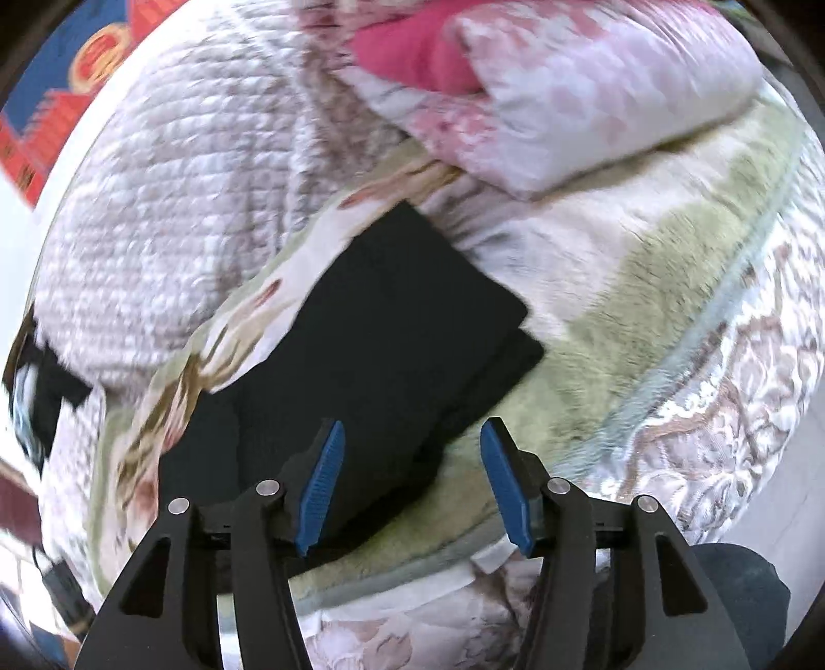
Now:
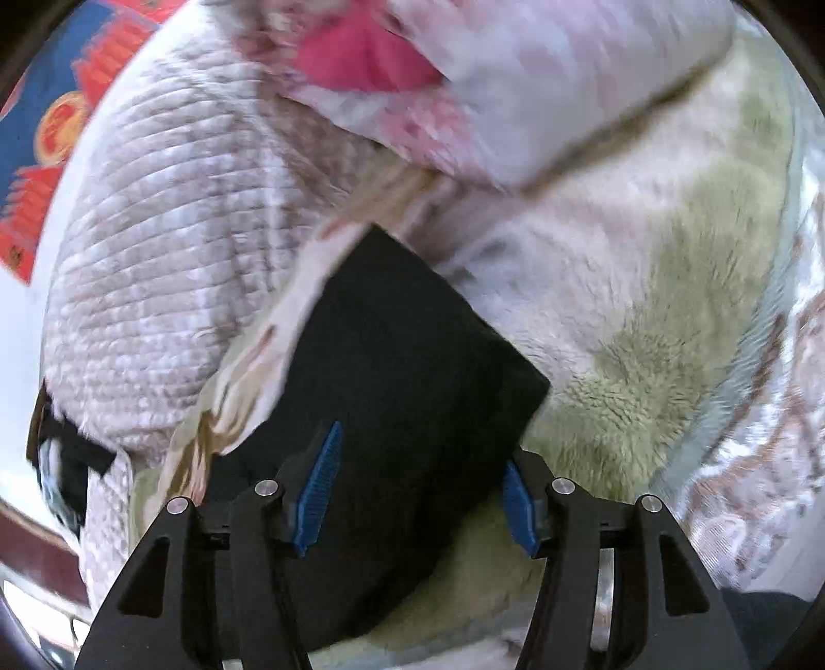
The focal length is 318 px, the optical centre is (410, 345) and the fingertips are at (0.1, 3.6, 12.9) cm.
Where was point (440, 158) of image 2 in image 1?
[465, 158]
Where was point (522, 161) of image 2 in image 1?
[536, 174]
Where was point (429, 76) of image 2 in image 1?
[472, 88]
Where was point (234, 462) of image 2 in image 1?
[223, 402]
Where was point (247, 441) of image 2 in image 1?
[239, 381]
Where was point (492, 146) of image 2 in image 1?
[513, 158]
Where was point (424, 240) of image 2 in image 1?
[440, 222]
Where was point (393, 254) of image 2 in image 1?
[417, 229]
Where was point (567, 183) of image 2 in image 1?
[567, 198]
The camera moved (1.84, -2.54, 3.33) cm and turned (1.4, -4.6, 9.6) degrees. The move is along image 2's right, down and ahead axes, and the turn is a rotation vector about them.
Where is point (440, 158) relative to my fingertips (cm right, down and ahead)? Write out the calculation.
Same point in image 1: (465, 158)
Lens distortion: large, but it has little effect on this depth
Without the rotation = (465, 158) rotated by (-1.4, 4.6, -9.6) degrees = (459, 157)
Disparity in x = 459 - 440 = 19 px
Pixels from centre = 459 - 410 = 49 px
Depth = (focal length · move right - pixels from centre · move ahead) / disparity = (318 · 1.84 - 49 · 3.33) / 19 = (585.12 - 163.17) / 19 = 421.95 / 19 = 22.2 cm
Right of the camera ≈ 2.4 cm
Down from the camera ≈ -15.0 cm
From the fingertips = (right, down, depth) - fingertips = (2.4, -15.0, 22.2) - (0.1, 3.6, 12.9) = (2.3, -18.6, 9.3) cm
Between the fingers? no
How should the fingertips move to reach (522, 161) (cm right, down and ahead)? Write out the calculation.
Same point in image 1: (536, 174)
Lens distortion: too large to triangulate
Depth by eye ≈ 14.6 cm
Right of the camera ≈ 6.2 cm
Down from the camera ≈ -10.2 cm
From the fingertips = (right, down, depth) - fingertips = (6.2, -10.2, 14.6) - (0.1, 3.6, 12.9) = (6.1, -13.8, 1.7) cm
Between the fingers? no
